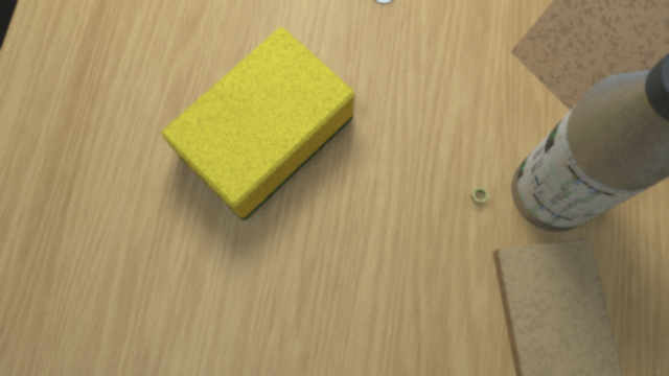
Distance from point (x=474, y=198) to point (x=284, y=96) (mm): 136
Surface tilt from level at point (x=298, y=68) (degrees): 0
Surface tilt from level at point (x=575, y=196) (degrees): 90
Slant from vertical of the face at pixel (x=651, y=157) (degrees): 23
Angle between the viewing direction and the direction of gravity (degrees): 16
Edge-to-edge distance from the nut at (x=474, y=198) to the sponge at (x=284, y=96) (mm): 92
